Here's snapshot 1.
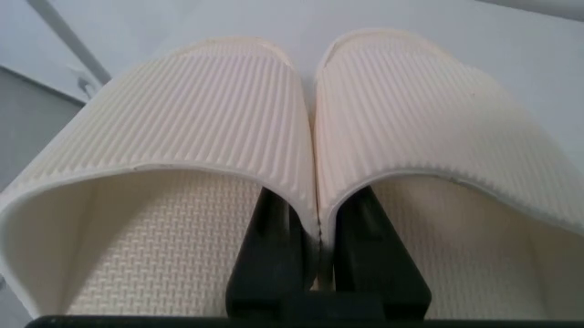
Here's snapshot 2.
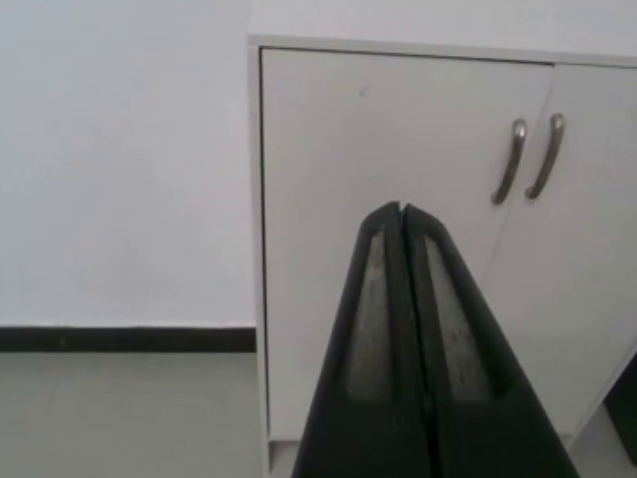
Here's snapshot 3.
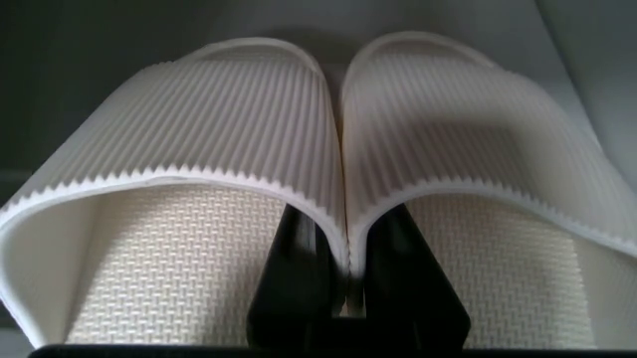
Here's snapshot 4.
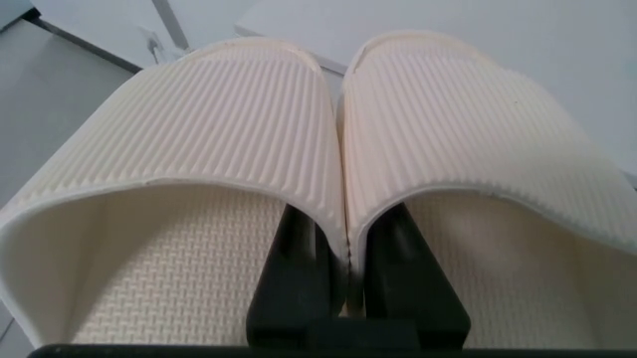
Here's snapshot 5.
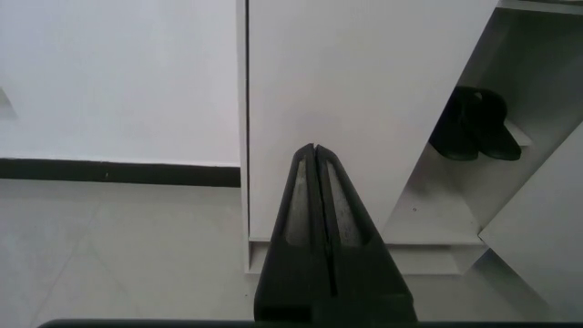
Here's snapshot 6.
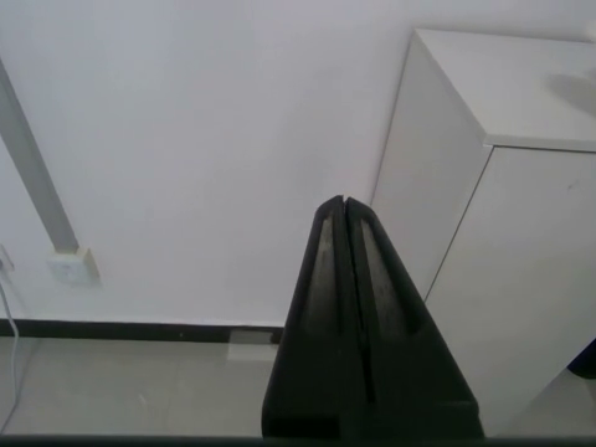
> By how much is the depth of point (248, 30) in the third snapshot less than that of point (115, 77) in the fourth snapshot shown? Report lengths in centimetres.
70.2 cm
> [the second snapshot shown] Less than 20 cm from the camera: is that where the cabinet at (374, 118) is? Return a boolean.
False
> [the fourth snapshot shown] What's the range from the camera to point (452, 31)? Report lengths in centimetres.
Around 31.8 cm
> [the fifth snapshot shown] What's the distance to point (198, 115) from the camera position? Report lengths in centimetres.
Around 61.8 cm
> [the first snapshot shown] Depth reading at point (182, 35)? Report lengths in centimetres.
Around 27.8 cm
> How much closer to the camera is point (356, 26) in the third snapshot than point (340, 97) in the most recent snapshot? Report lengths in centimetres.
31.3 cm
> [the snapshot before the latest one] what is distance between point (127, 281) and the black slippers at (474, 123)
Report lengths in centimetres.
Around 67.5 cm
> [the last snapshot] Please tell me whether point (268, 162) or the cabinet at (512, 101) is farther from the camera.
Point (268, 162)
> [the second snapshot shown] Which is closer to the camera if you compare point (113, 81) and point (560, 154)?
Point (560, 154)
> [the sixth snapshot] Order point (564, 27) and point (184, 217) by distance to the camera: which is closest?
Point (564, 27)
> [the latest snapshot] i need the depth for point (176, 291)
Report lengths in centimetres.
Around 79.5 cm
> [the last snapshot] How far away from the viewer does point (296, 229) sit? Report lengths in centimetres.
Around 68.4 cm
